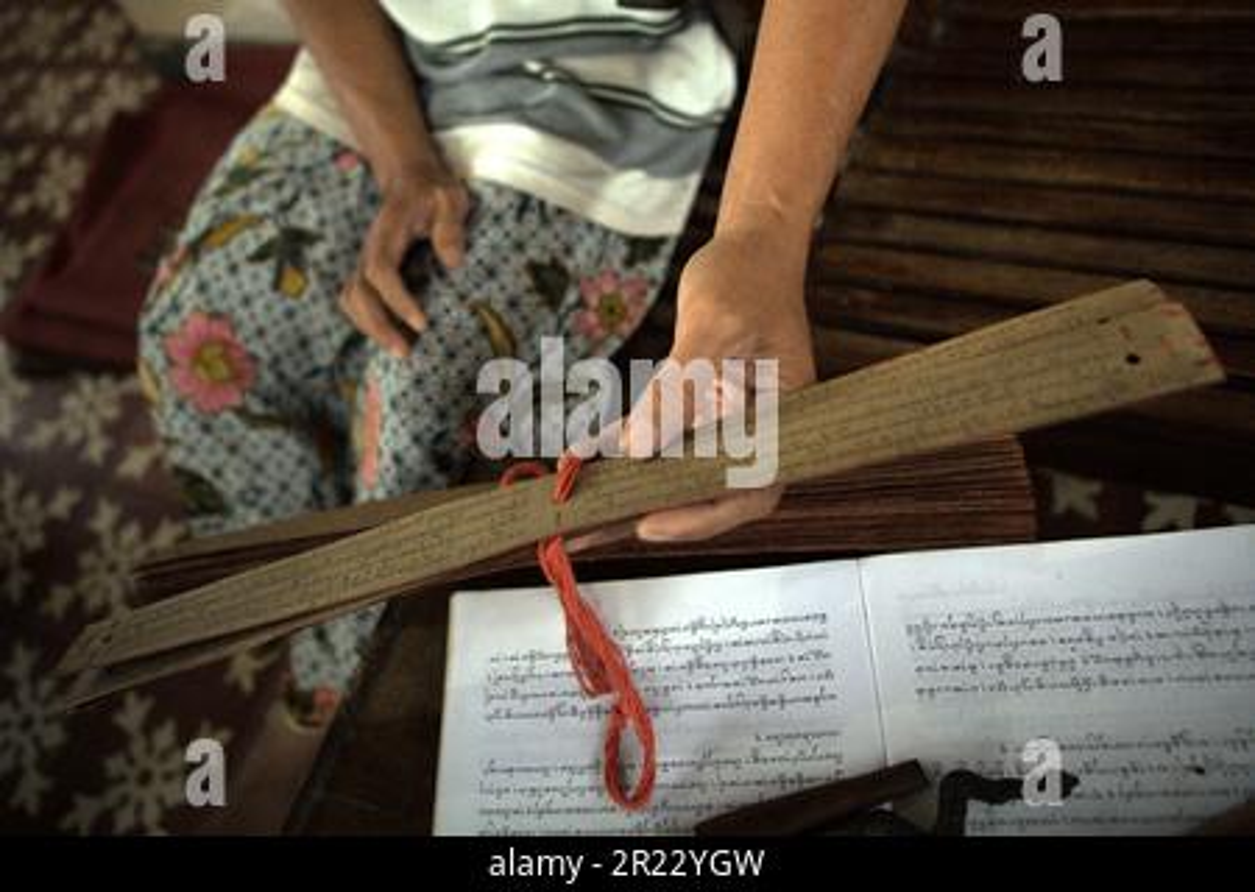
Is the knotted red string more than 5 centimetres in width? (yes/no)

no

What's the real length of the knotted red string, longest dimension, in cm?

17.0 centimetres

